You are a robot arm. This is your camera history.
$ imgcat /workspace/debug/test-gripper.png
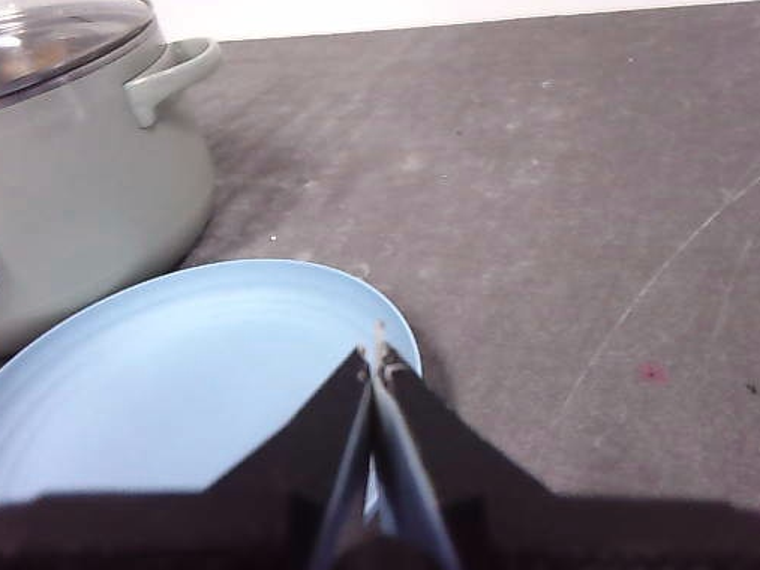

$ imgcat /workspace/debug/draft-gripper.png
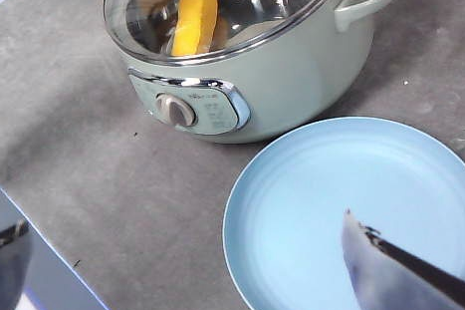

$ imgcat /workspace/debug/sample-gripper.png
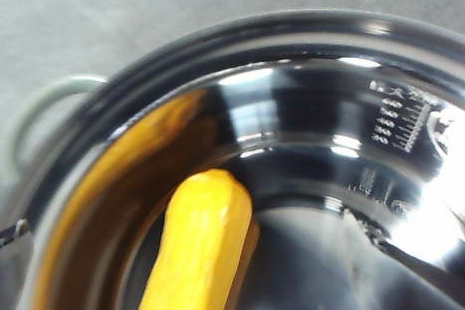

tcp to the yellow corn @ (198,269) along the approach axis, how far 0.060m
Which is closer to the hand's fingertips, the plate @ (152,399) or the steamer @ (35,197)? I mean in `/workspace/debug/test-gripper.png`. the plate
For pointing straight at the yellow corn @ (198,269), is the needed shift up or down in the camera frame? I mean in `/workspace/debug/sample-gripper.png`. down
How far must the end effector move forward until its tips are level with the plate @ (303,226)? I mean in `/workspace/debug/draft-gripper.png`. 0.218m
